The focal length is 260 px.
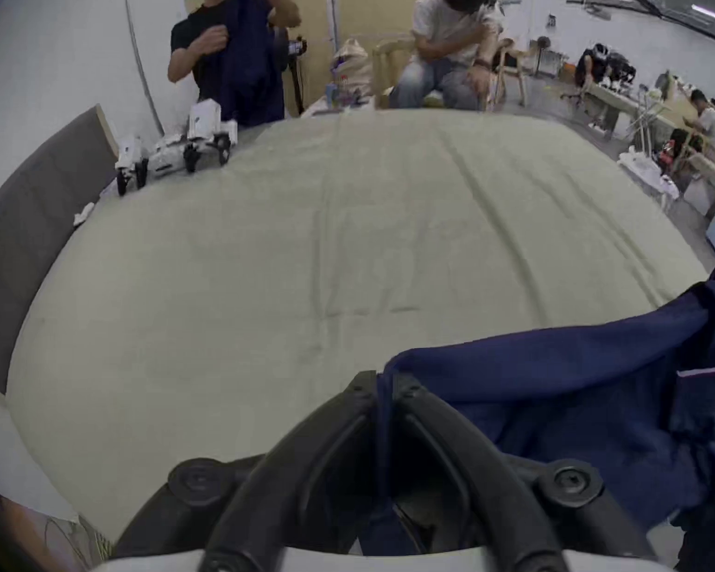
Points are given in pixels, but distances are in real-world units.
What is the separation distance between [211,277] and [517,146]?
0.764 meters

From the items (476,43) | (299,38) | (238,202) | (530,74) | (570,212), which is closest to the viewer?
(570,212)

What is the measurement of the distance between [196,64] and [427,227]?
121.6 cm

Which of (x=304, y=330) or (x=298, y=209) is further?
(x=298, y=209)

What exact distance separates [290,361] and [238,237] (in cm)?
25.4

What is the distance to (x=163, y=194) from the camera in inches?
23.83

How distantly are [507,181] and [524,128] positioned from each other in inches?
17.03

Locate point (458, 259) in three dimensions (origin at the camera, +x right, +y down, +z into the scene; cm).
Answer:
(13.7, -3.5, 34.1)

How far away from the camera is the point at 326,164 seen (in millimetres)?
542

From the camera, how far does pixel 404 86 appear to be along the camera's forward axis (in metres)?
0.842

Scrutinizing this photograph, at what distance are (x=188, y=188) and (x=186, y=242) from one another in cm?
26.2

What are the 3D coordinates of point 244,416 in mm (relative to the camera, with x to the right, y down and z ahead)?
(-125, 143, 252)

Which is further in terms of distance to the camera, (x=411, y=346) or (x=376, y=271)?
(x=376, y=271)

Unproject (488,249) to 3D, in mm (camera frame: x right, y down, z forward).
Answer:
(188, -51, 345)

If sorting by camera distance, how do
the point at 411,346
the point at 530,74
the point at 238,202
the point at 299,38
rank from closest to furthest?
the point at 411,346 < the point at 238,202 < the point at 299,38 < the point at 530,74

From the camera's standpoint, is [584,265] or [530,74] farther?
[530,74]

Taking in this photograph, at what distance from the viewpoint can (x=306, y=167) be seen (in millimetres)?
549

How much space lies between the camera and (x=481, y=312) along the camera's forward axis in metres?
0.292

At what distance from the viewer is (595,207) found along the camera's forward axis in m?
0.379

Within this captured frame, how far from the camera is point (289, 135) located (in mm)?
701

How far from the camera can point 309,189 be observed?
0.487 metres

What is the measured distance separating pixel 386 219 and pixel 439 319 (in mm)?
189

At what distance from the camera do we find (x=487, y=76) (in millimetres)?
699
